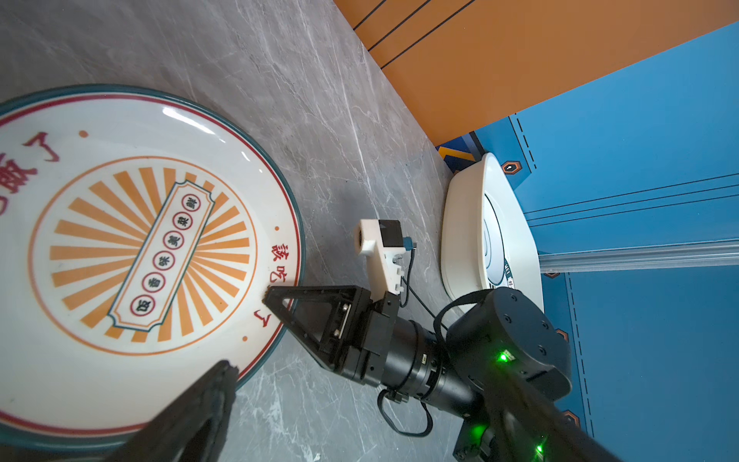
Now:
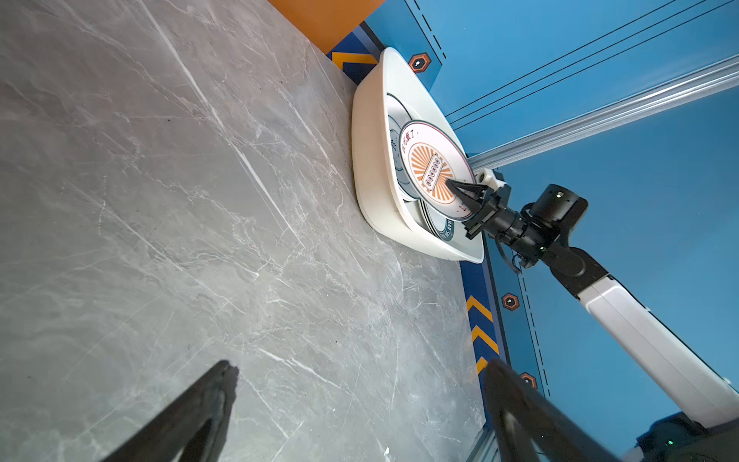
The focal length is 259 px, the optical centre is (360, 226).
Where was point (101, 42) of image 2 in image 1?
[328, 130]
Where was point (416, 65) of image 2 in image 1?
[507, 168]
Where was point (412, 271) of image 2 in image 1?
hidden
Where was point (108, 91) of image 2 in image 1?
[325, 159]
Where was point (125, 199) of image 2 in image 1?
[319, 227]
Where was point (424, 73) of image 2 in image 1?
[513, 176]
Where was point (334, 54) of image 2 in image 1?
[441, 148]
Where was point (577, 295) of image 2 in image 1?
moved
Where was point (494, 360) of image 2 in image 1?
on the gripper
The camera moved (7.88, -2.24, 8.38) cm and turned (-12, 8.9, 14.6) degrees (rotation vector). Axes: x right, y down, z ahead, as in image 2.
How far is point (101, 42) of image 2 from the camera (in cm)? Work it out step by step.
In image 1: (328, 130)
Lens distortion: small, but non-square pixels can throw off triangulation
Depth ≈ 20.1 cm
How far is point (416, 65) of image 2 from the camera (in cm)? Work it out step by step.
In image 1: (507, 168)
Lens distortion: small, but non-square pixels can throw off triangulation
Depth ≈ 50.6 cm
